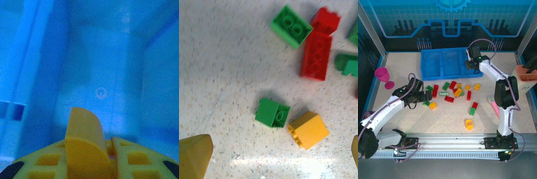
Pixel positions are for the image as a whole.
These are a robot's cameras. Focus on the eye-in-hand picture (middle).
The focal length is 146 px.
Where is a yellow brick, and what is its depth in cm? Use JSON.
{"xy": [308, 129], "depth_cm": 18.5}
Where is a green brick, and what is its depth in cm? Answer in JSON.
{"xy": [272, 112], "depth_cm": 17.8}
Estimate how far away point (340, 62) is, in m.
0.208
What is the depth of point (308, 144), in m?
0.185
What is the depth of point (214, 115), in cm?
19.2
